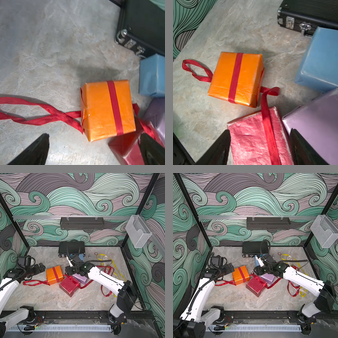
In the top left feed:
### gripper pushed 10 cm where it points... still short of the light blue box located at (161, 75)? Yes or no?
Yes

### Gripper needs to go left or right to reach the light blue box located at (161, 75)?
right

